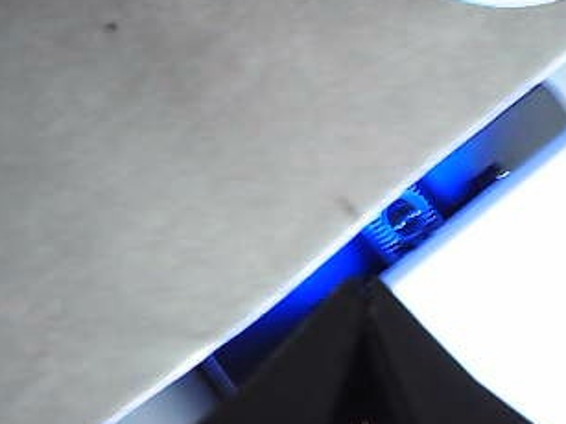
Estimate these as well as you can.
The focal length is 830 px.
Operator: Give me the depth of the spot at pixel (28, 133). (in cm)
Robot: 29.8 cm
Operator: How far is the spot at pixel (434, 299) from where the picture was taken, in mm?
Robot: 316 mm
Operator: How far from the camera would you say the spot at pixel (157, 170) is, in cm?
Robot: 30.4 cm
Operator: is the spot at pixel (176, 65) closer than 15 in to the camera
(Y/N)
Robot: Y
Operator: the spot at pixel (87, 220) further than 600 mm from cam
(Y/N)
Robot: N
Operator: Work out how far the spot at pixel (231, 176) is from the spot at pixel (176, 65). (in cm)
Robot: 4.5 cm
